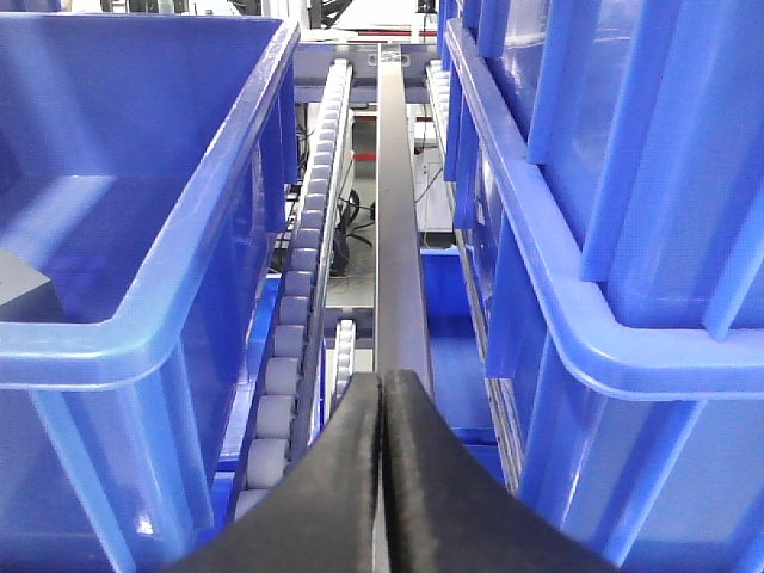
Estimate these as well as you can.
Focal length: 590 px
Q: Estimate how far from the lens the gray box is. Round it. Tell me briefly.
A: The camera depth at the gray box is 35 cm.
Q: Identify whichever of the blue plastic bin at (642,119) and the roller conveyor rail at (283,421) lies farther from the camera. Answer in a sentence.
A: Out of the blue plastic bin at (642,119) and the roller conveyor rail at (283,421), the one further from the camera is the roller conveyor rail.
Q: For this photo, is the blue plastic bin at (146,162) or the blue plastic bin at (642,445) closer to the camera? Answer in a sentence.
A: Depth-wise, of the blue plastic bin at (146,162) and the blue plastic bin at (642,445), the nearer is the blue plastic bin at (642,445).
